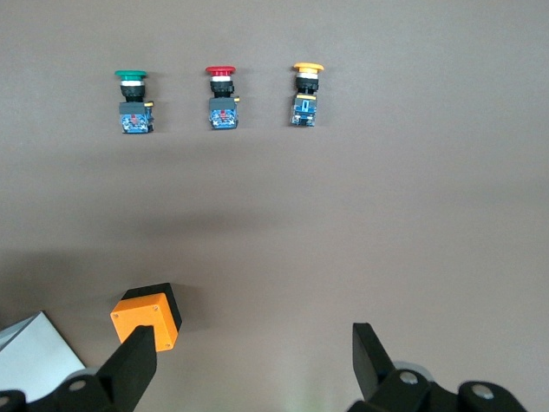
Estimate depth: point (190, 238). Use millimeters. The estimated depth of point (190, 238) from the camera is 510 mm.
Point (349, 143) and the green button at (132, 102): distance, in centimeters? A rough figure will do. Measured point to point, point (349, 143) and the green button at (132, 102) are 29 cm apart.
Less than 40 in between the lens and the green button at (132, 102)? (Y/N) Y
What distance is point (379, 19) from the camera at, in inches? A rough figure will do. The depth of point (379, 19) is 17 in.
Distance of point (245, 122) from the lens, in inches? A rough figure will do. From the lens, point (245, 122) is about 18 in away.
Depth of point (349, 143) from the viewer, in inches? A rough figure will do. In camera coordinates, point (349, 143) has a depth of 19 in.
